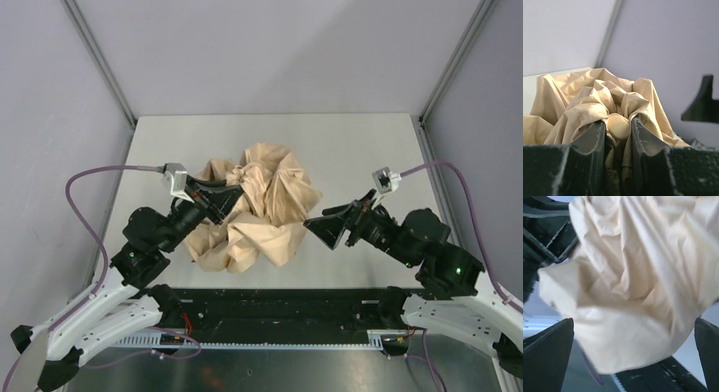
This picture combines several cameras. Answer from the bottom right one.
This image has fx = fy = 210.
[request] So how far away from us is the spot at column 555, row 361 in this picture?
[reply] In this image, the depth of the spot at column 555, row 361 is roughly 11.8 cm.
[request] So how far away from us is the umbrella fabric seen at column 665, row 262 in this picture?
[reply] In this image, the depth of the umbrella fabric seen at column 665, row 262 is roughly 19.4 cm.
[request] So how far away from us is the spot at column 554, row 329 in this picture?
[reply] In this image, the depth of the spot at column 554, row 329 is roughly 12.1 cm.
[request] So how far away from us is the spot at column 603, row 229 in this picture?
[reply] In this image, the depth of the spot at column 603, row 229 is roughly 22.2 cm.
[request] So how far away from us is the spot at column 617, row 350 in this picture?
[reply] In this image, the depth of the spot at column 617, row 350 is roughly 20.9 cm.
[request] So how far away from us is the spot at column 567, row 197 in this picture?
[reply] In this image, the depth of the spot at column 567, row 197 is roughly 72.3 cm.
